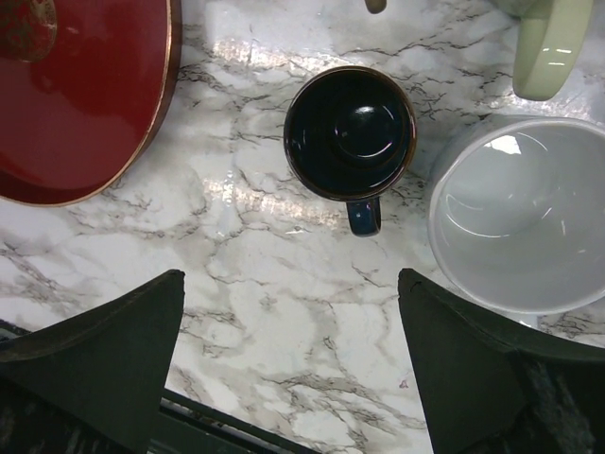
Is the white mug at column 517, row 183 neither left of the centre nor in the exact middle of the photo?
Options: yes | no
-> yes
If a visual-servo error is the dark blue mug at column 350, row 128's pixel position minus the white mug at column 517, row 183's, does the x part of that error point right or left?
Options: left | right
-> left
